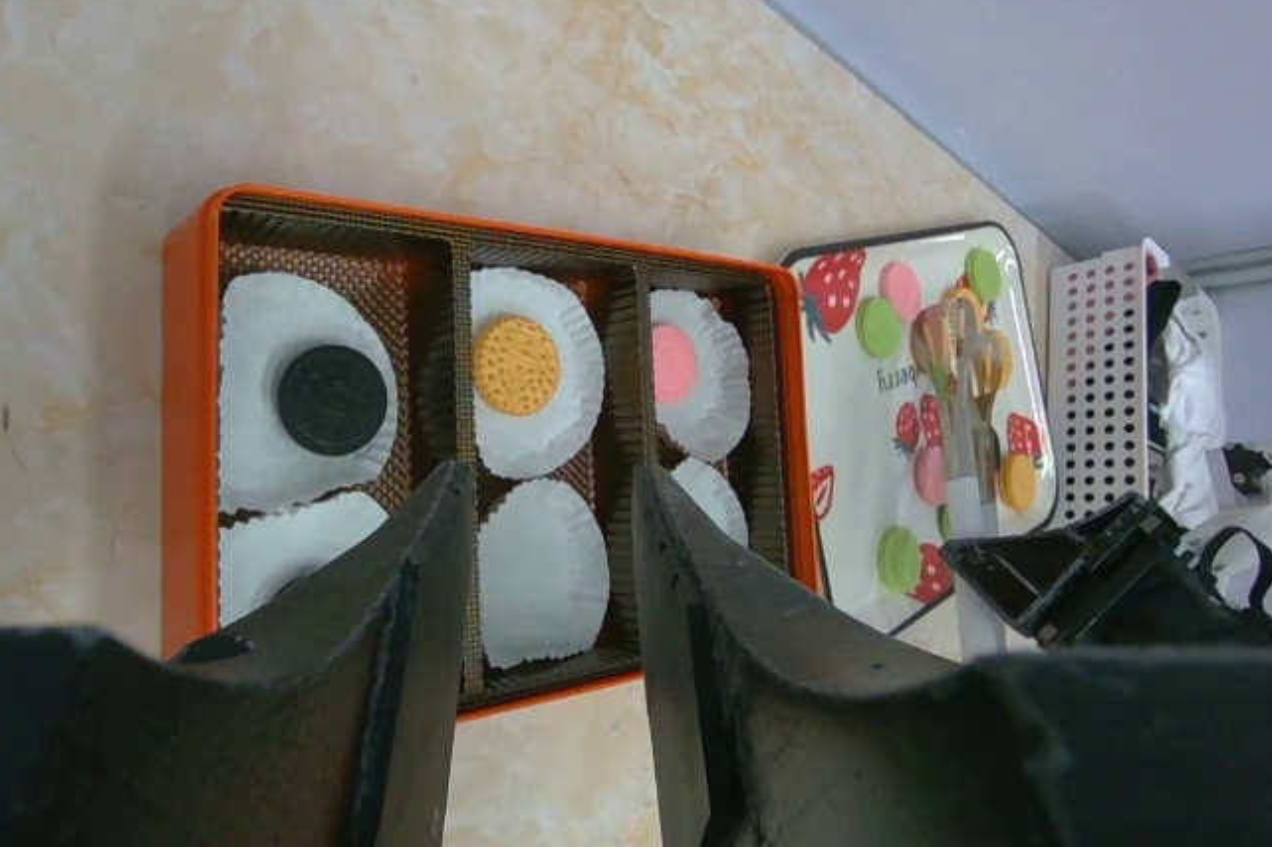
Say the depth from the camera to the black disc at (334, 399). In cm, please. 35.4 centimeters.
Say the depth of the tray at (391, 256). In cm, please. 37.3 centimeters.
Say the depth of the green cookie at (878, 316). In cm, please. 61.7 centimeters.
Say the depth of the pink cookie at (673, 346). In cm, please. 47.7 centimeters.
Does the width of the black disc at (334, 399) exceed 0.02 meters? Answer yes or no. Yes.
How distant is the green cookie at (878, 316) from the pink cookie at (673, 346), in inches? 8.7 inches.
